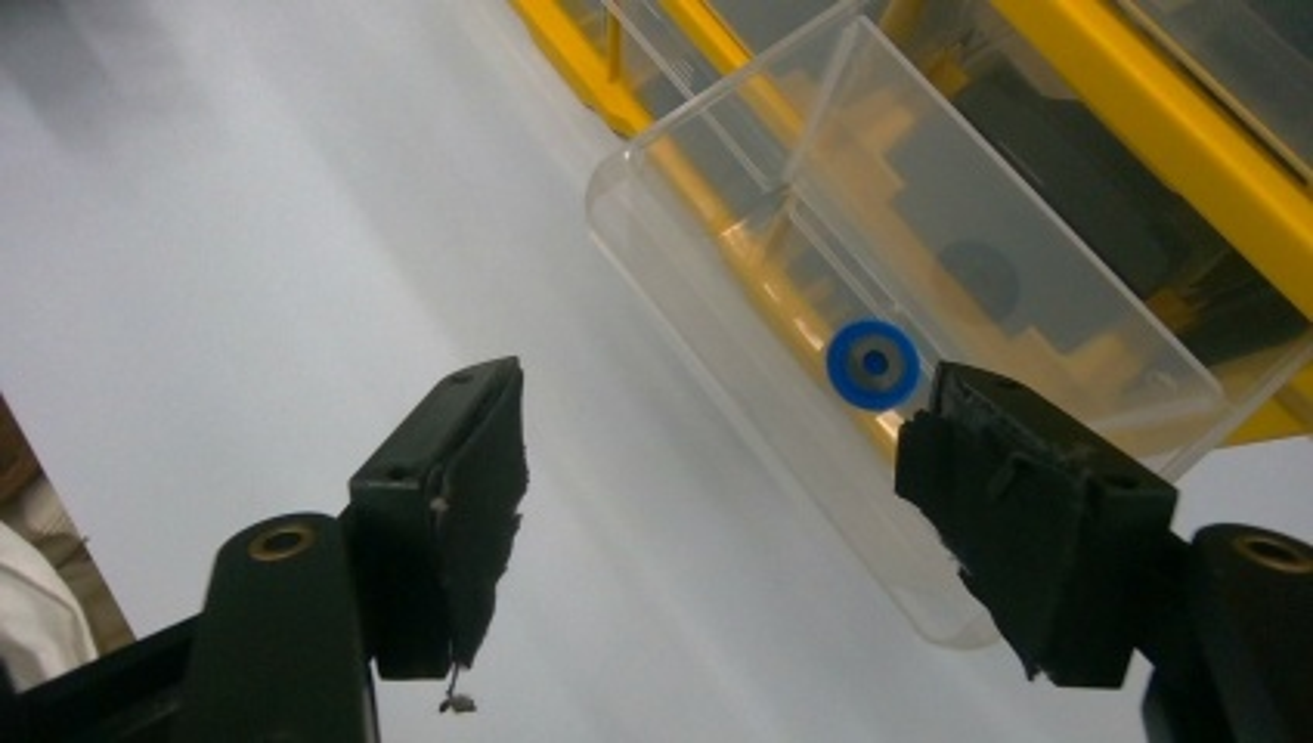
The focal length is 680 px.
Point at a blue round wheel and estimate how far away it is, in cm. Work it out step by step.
Location: (871, 363)
Edges: (828, 365), (918, 365)
Apparent size = 918 - 828 = 90 px
Physical size ≈ 2.8 cm
Depth = focal length · physical size / apparent size = 680 · 2.8 / 90 = 21.2 cm
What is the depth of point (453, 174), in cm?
35.3
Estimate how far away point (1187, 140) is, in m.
0.129
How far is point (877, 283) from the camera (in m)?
0.241
